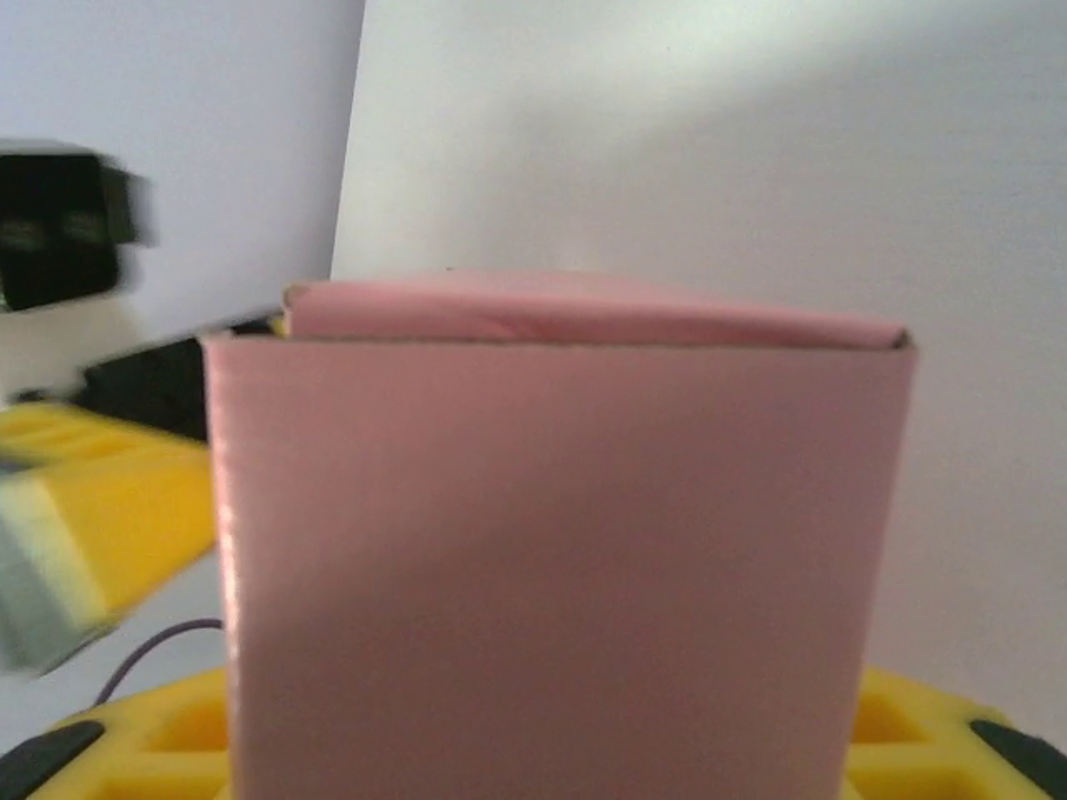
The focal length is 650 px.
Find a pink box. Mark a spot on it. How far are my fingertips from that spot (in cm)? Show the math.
Where the fingertips would meet: at (543, 646), depth ~ 9.4 cm
Pink box: at (554, 524), depth ~ 5.1 cm
Forward = object depth - fingertip depth = 5.1 - 9.4 = -4.3 cm
Right of the fingertips ~ 0.0 cm
Down from the fingertips ~ -2.6 cm
Total distance = sqrt(forward**2 + right**2 + down**2) = sqrt((-4.3)**2 + 0.0**2 + (-2.6)**2) = 5.0 cm
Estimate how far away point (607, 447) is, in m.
0.051
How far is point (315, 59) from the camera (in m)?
0.582
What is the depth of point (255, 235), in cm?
60.6
